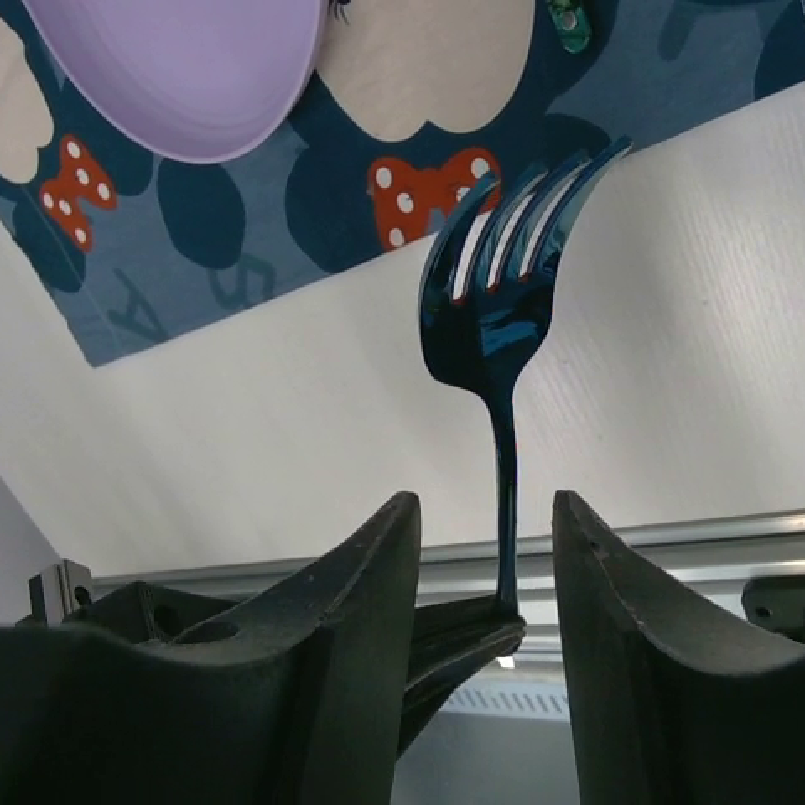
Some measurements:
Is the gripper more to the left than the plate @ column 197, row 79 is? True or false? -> false
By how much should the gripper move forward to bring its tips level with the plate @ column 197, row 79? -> about 276 millimeters
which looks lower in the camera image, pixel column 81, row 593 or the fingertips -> pixel column 81, row 593
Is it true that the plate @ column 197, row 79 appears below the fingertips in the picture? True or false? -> false
